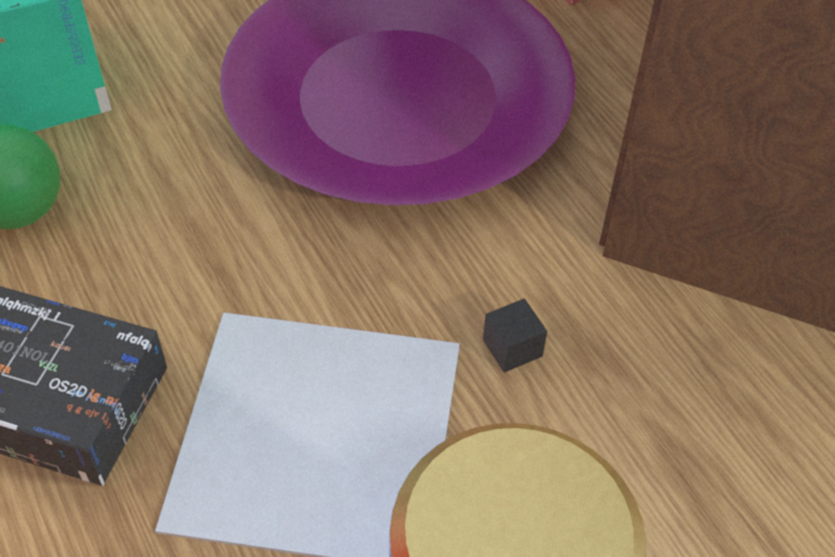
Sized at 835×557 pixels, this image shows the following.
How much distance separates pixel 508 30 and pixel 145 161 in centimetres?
19.2

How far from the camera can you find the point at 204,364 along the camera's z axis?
1.509ft

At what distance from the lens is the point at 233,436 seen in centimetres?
43.7

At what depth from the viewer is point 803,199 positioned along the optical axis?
16.85 inches

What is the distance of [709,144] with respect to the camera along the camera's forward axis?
0.426m

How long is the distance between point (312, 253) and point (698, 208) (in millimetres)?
166

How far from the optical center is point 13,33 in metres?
0.493

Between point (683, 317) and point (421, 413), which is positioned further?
point (683, 317)

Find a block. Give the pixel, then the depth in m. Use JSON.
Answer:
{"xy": [514, 335], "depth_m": 0.449}

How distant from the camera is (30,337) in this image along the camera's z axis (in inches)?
17.04

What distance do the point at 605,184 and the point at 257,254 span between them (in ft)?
0.539

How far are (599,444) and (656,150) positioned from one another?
0.116 meters

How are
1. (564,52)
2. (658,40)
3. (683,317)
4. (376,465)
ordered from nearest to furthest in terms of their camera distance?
(658,40)
(376,465)
(683,317)
(564,52)

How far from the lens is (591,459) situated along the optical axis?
0.299 metres

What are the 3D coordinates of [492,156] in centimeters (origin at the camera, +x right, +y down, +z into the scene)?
(3.5, -5.6, 51.8)

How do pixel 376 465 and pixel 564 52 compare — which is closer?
pixel 376 465

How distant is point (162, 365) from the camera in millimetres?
451

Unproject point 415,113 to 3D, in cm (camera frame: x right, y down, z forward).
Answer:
(-0.1, -8.0, 54.5)
